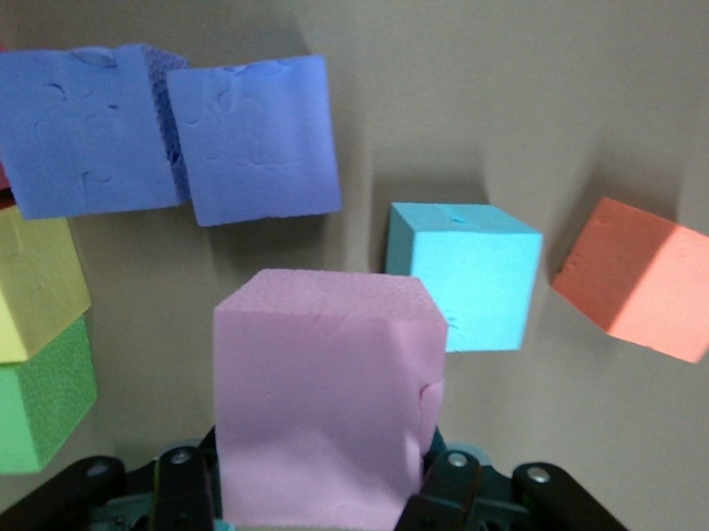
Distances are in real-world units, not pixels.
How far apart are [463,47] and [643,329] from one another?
168mm

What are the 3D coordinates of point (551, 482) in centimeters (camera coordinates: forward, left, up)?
(10.3, -4.7, -5.1)

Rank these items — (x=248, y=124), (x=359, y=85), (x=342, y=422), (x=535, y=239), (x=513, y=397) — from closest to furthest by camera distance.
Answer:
(x=342, y=422) → (x=248, y=124) → (x=535, y=239) → (x=359, y=85) → (x=513, y=397)

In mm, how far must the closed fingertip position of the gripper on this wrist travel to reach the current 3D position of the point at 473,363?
149

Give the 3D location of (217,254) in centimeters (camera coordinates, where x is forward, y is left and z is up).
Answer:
(24.0, 7.9, 0.8)

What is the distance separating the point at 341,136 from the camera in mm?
224

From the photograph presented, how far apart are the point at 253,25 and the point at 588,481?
1.287ft

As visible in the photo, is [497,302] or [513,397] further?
[513,397]

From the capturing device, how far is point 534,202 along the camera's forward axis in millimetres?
248

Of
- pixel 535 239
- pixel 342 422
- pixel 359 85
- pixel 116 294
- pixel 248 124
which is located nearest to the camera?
pixel 342 422

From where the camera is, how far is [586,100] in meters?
0.229

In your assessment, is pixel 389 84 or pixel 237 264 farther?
pixel 237 264

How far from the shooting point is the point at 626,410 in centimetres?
31.5

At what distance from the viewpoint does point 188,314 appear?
0.826ft

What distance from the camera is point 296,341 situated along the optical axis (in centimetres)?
11.0

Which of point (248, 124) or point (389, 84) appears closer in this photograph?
point (248, 124)

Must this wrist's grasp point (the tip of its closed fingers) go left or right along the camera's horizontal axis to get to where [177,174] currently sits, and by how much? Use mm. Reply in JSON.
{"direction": "left", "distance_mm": 61}

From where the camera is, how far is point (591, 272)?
9.34 inches

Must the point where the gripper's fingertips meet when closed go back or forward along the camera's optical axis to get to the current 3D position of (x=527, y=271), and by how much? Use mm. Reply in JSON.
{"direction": "forward", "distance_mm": 33}

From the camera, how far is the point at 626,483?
34.3cm

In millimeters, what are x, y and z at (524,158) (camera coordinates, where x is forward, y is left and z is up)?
(238, -93, 62)

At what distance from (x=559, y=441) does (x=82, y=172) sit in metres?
0.343

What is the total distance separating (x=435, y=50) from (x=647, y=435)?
0.320m

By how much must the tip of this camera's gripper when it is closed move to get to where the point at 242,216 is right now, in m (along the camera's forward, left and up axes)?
(0.009, 0.036, 0.084)

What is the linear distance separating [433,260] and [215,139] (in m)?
0.103

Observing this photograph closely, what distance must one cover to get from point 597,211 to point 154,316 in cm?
26.6

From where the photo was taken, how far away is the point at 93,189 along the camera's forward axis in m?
0.163
